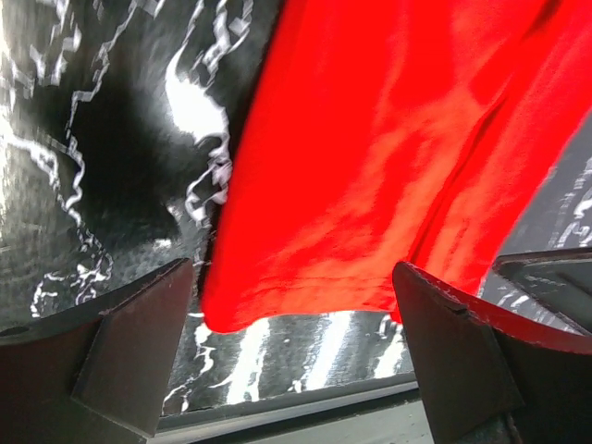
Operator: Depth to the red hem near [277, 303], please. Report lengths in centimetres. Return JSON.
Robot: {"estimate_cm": 20.1}
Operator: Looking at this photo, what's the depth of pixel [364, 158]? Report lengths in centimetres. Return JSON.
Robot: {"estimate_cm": 17.4}
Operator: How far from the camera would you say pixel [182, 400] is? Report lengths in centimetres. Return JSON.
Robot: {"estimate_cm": 21.0}
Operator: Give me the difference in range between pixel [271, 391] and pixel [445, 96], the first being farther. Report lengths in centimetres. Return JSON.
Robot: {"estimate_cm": 6.5}
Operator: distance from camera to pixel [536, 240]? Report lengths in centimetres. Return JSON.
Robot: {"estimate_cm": 31.0}
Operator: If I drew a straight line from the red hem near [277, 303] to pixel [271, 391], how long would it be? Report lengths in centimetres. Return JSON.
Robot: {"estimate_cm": 8.1}
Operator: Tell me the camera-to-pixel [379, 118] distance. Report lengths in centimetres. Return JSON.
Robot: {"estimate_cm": 16.8}
